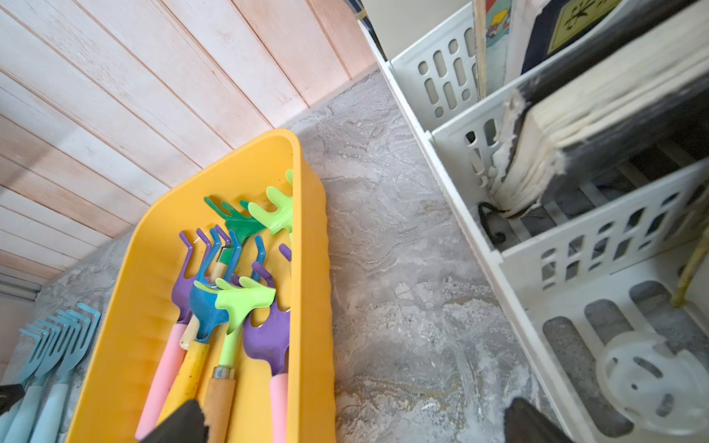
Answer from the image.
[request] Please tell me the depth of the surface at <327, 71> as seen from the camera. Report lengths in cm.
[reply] 43.8 centimetres
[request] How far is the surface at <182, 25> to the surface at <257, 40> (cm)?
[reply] 8.6 centimetres
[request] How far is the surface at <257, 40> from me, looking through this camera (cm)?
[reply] 40.5 centimetres
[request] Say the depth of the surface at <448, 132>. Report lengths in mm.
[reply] 182 millimetres
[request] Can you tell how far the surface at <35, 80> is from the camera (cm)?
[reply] 40.6 centimetres
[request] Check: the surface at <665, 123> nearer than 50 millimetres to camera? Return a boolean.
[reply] false
